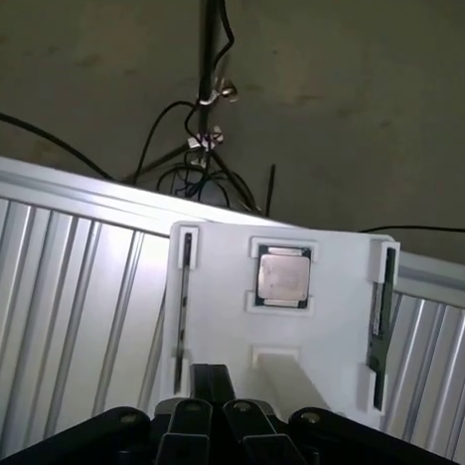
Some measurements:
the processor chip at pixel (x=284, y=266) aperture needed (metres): 0.043
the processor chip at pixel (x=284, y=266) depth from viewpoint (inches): 13.0
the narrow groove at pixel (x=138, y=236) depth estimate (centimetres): 35.5
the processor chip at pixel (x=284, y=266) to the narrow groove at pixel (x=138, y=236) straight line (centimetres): 13.1
